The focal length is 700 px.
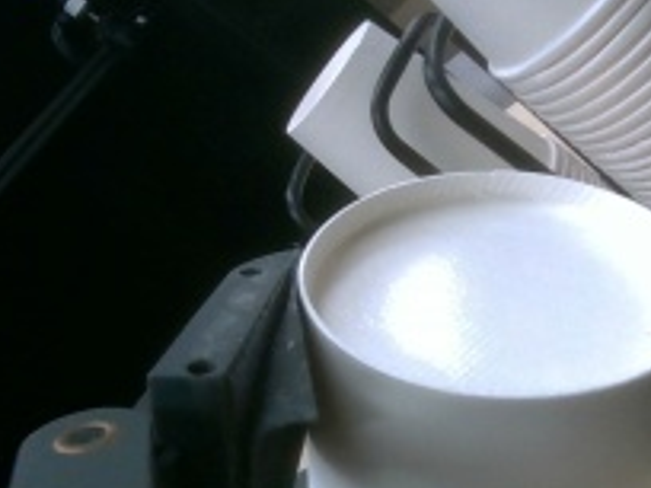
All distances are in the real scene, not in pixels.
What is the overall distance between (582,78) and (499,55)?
27 mm

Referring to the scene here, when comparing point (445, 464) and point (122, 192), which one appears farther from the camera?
point (122, 192)

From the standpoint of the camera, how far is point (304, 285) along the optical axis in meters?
0.086

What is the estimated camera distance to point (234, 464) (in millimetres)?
71

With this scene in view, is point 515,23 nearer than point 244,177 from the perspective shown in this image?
Yes

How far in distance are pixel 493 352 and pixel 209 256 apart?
1.402 metres

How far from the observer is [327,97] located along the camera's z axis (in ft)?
0.826

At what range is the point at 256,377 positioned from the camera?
0.257 feet

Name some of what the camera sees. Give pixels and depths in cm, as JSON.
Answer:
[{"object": "cup", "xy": [502, 409], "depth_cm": 6.9}]

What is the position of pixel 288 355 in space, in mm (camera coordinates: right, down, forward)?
(-4, 13, 84)

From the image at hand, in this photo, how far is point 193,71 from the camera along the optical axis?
1418 mm

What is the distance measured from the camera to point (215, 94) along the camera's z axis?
4.714 ft

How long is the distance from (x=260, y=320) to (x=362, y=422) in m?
0.016

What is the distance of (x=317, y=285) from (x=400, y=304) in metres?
0.011

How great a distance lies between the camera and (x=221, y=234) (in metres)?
1.463

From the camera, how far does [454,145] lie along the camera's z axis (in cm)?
25.3

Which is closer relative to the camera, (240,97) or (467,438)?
(467,438)

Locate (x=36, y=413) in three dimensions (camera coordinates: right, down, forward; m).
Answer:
(-0.513, 0.307, 1.343)
